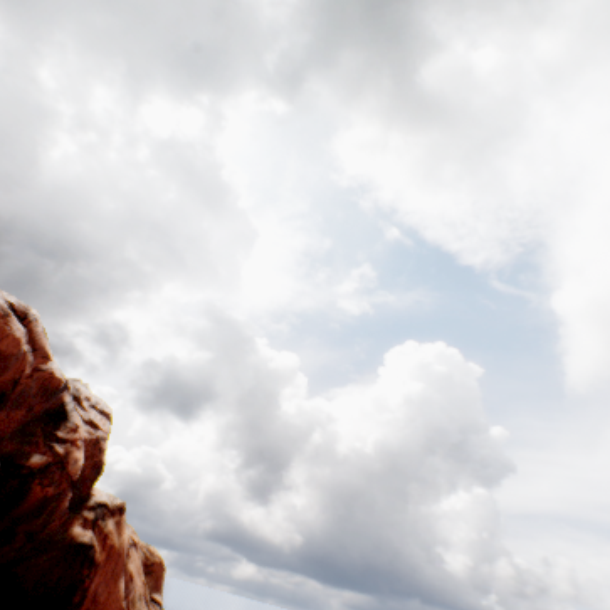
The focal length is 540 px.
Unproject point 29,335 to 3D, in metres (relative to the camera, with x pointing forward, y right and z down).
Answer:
(12.59, -6.58, 0.75)

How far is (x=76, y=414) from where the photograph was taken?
635 inches

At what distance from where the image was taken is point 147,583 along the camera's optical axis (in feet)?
68.9

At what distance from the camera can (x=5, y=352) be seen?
11401mm

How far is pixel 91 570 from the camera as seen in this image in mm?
14377

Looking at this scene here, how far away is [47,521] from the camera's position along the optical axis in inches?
540

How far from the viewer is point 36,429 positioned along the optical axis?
45.8 ft

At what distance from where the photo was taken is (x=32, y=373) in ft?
42.6

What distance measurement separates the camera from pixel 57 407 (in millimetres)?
15143

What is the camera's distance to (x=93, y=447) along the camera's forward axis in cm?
1652

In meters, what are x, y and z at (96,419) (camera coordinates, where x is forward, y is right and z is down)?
(17.67, -7.01, 3.86)
